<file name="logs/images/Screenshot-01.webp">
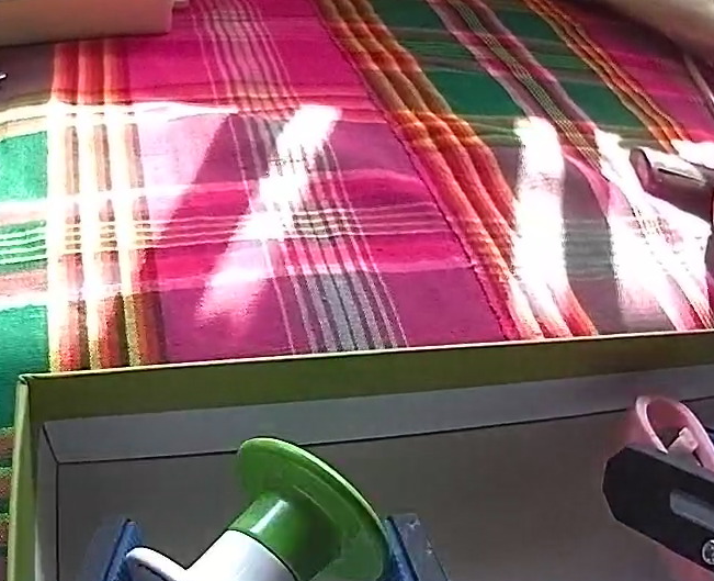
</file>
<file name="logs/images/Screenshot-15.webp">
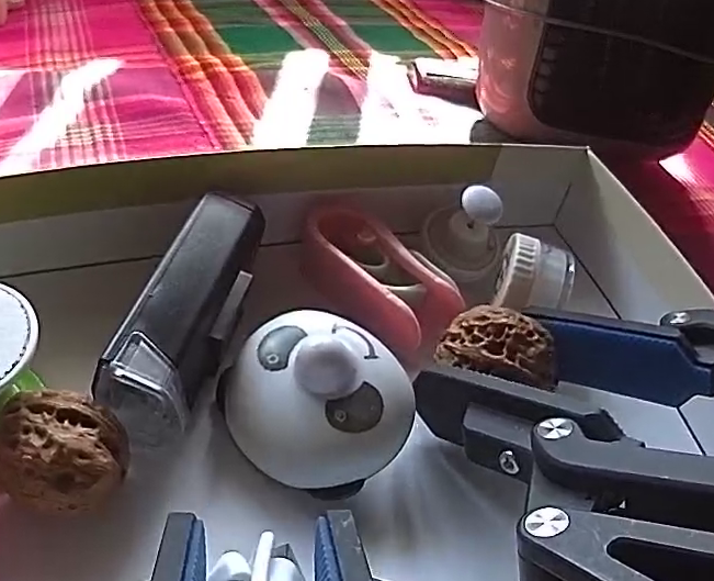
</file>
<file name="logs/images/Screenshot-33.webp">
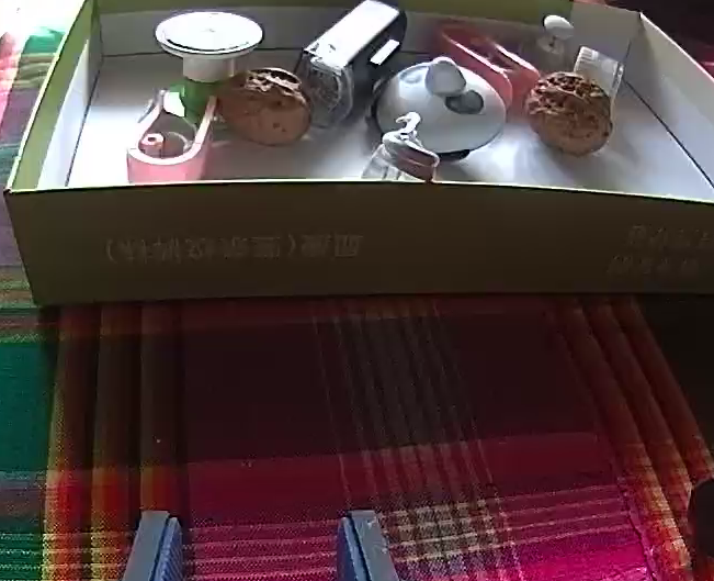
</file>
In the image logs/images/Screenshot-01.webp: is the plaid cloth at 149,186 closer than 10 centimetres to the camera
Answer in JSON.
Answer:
{"estimate": false}
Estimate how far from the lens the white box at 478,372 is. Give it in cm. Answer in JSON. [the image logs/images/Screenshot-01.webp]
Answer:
{"estimate_cm": 14.6}
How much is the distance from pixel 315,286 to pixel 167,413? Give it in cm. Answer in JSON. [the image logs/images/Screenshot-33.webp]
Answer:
{"estimate_cm": 4.8}
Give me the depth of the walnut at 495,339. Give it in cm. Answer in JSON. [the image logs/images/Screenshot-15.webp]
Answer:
{"estimate_cm": 15.9}
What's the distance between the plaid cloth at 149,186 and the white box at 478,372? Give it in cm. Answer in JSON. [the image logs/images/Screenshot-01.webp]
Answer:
{"estimate_cm": 11.8}
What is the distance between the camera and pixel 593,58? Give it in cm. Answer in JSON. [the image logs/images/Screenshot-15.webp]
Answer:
{"estimate_cm": 25.0}
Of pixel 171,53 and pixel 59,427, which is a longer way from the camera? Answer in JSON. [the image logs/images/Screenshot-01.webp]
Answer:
{"estimate": "pixel 171,53"}
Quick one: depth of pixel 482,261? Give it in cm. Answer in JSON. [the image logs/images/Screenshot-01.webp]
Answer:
{"estimate_cm": 21.1}
